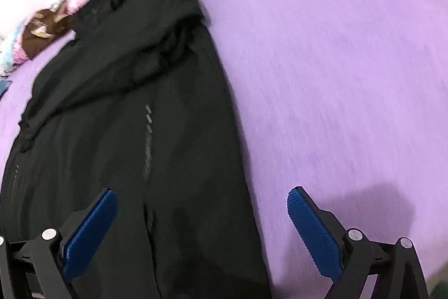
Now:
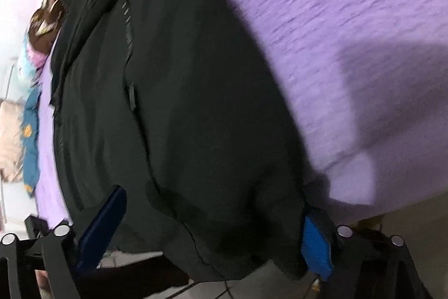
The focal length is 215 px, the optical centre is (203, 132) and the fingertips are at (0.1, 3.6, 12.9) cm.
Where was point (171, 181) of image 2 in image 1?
[166, 281]
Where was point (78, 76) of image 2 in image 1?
[71, 138]
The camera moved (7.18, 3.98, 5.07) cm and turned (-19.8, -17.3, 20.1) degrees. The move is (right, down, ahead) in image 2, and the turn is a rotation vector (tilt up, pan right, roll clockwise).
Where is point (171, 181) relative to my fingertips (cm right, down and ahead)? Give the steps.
In image 1: (166, 281)
Lens distortion: large, but it has little effect on this depth
With the camera's turn undone = (166, 281) rotated by (19.8, 17.3, -20.1) degrees = (266, 185)
Shift in x = 266 - 171 = 95 px
Pixels from centre = 266 - 203 = 63 px
Depth = (focal length * move right - pixels from centre * move ahead) / shift = (215 * 7.18 - 63 * 5.07) / 95 = (1543.7 - 319.41) / 95 = 1224.29 / 95 = 12.9 cm
Right of the camera = (x - centre x) * depth / focal length = (171 - 203) * 12.9 / 215 = -1.9 cm
Down from the camera = (y - centre y) * depth / focal length = (181 - 132) * 12.9 / 215 = 2.9 cm
From the fingertips = (right, down, depth) - fingertips = (-1.9, 2.9, 12.9) - (0.1, 3.6, 12.9) = (-2.0, -0.7, 0.0) cm
Between the fingers? maybe
